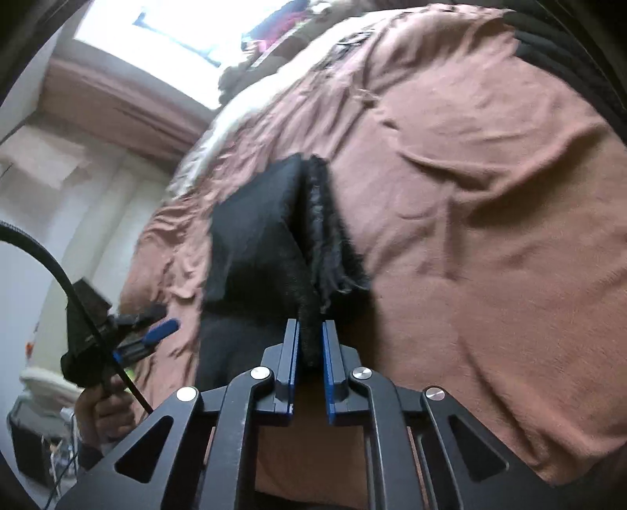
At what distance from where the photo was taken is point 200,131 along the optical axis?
1.38m

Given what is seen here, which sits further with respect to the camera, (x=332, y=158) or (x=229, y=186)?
(x=229, y=186)

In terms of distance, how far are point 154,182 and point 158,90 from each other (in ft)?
2.38

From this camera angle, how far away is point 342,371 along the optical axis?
0.08m

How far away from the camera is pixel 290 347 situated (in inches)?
3.84

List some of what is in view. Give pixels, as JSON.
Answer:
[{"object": "bright window", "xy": [176, 27]}, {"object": "black cable", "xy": [58, 274]}]

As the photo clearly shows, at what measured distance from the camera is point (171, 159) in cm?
147.9

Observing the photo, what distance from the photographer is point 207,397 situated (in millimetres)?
69

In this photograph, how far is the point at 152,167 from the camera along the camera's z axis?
1.57 m

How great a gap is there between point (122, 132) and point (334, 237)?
1934 millimetres

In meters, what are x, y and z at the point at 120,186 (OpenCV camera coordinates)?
(-1.354, -0.564, 1.326)

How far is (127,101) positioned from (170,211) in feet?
3.32

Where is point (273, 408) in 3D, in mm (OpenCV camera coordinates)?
(-11, 44, 66)

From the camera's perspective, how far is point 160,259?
0.83m

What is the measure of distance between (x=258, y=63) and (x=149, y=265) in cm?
125.0

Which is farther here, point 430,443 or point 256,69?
point 256,69

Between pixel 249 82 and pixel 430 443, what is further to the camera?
pixel 249 82

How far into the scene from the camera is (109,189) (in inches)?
49.08
